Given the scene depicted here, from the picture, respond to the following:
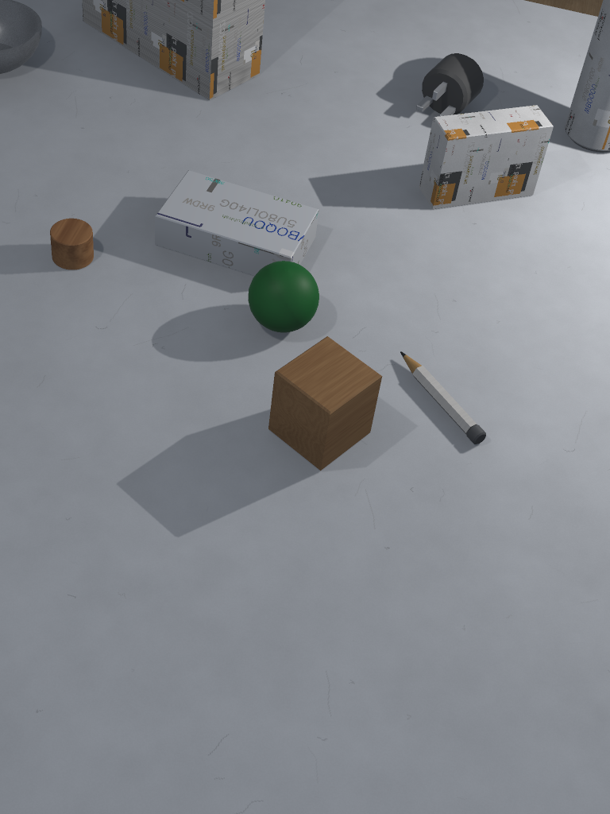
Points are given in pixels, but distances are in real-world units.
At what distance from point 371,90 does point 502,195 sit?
172 mm

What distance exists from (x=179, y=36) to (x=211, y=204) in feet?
0.659

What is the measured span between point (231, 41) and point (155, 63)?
0.270 feet

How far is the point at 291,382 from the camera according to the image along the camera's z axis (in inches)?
28.06

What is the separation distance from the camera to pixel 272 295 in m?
0.785

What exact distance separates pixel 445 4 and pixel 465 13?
2.3 centimetres

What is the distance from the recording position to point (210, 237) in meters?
0.843

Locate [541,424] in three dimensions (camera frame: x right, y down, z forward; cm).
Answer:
(15.6, 1.1, 78.5)

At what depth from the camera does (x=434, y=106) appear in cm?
101.3

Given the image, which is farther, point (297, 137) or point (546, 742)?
point (297, 137)

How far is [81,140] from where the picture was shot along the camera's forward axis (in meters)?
0.943

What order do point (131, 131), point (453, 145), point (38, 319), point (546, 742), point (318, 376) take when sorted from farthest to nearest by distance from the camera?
point (131, 131) > point (453, 145) > point (38, 319) > point (318, 376) > point (546, 742)

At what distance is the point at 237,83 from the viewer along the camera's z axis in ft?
3.320

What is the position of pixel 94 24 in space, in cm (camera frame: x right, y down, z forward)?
(-18.6, -33.8, 104.9)

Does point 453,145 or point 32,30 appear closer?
point 453,145

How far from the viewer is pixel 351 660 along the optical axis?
2.141 feet

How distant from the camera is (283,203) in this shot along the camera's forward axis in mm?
870

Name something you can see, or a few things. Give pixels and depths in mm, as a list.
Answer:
- ball [283, 296]: 784 mm
- block [323, 402]: 704 mm
